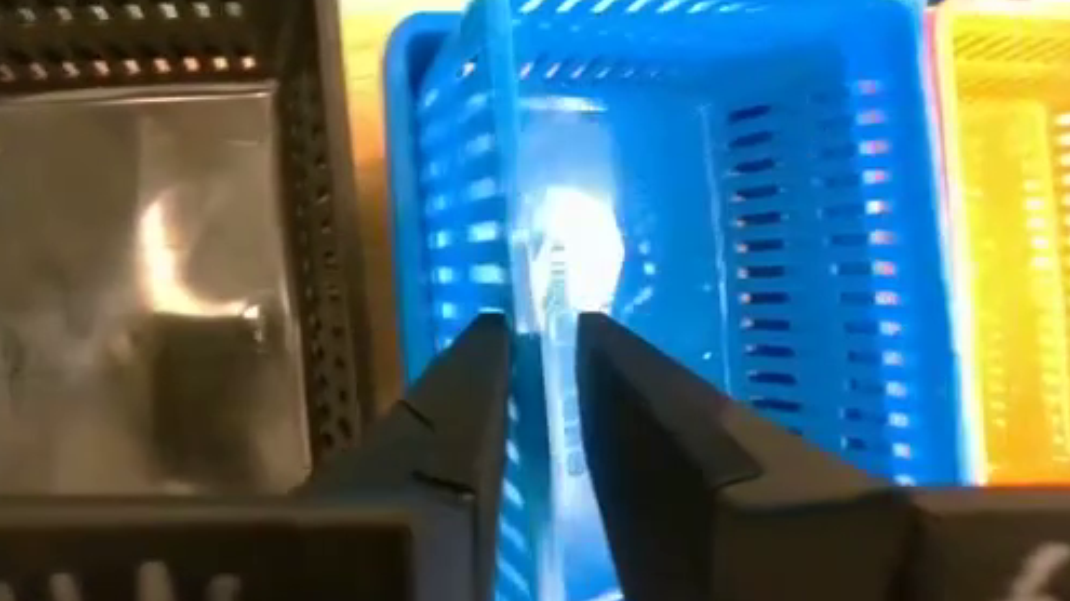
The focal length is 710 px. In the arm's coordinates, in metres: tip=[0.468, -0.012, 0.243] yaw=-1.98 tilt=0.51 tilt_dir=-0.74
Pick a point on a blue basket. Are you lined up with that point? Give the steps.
Blue basket: at (660, 141)
Spot straight below the gripper: (560, 353)
Gap right in the image ~ 0.056 m
Gap up in the image ~ 0.058 m
Image right, in the arm's axes = (cos(yaw), sin(yaw)) = (cos(-1.98), sin(-1.98)) = (-0.398, -0.917)
Image up, in the arm's axes = (-sin(yaw), cos(yaw)) = (0.917, -0.398)
Move = gap right * image right + gap up * image up = 0.056 * (-0.398, -0.917) + 0.058 * (0.917, -0.398) = (0.031, -0.074) m
Target = tip + move = (0.468, -0.012) + (0.031, -0.074) = (0.499, -0.086) m
Length of the move = sqrt(0.031**2 + (-0.074)**2) = 0.080 m
Lined up (within 0.02 m)? 0.080 >= 0.02, so no
